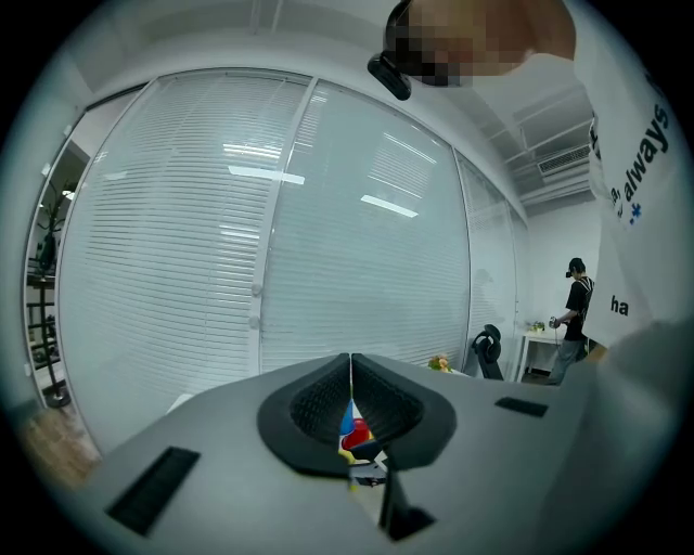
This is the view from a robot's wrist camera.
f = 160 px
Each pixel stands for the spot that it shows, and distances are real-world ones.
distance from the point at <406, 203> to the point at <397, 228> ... 151mm
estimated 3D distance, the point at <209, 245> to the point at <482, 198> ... 1691mm
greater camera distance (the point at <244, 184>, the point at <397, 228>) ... the point at <397, 228>
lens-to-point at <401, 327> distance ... 651mm
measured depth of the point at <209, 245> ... 432mm
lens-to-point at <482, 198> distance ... 1010mm
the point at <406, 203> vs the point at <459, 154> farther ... the point at <459, 154>
